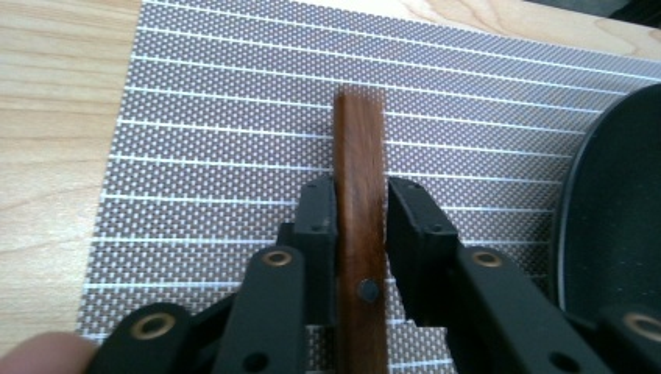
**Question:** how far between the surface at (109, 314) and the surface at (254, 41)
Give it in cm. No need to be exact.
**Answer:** 11

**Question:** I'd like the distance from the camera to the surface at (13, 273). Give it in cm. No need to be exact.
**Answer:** 9

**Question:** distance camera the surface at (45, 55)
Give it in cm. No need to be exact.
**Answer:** 11

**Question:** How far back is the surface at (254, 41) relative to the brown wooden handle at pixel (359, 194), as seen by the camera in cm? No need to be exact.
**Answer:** 4

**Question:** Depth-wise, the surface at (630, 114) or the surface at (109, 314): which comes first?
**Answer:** surface at (109, 314)

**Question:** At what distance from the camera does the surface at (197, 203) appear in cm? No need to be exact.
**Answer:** 11

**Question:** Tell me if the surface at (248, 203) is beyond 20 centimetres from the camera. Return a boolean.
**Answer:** False

